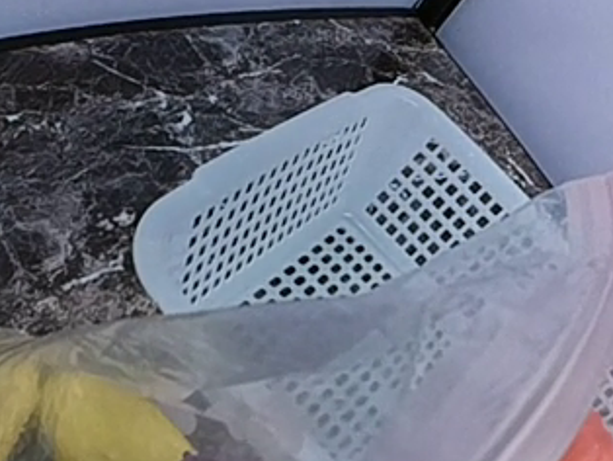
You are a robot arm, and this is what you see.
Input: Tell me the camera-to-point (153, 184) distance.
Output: About 449 mm.
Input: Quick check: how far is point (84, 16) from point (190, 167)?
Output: Looks like 175 mm.
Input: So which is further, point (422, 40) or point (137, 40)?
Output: My answer is point (422, 40).
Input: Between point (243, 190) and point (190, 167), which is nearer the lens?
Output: Point (243, 190) is nearer.
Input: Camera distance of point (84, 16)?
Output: I'd estimate 521 mm.
